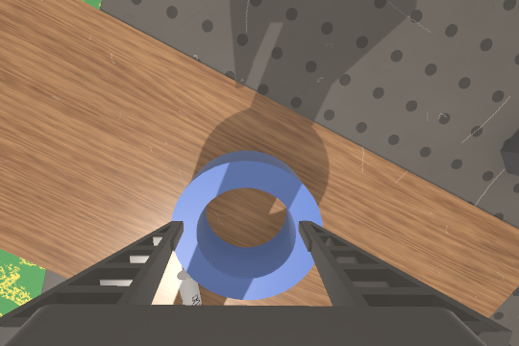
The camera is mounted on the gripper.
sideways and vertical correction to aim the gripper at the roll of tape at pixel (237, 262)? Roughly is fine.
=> left 0.00 m / down 0.07 m
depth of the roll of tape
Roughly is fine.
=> approx. 0.22 m
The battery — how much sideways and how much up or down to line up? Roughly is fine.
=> left 0.05 m / down 0.11 m
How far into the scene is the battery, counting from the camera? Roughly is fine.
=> approx. 0.24 m
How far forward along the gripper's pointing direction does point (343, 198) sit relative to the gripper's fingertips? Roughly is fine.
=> approx. 0.10 m
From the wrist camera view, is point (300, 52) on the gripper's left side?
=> no
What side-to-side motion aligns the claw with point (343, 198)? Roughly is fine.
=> right 0.09 m
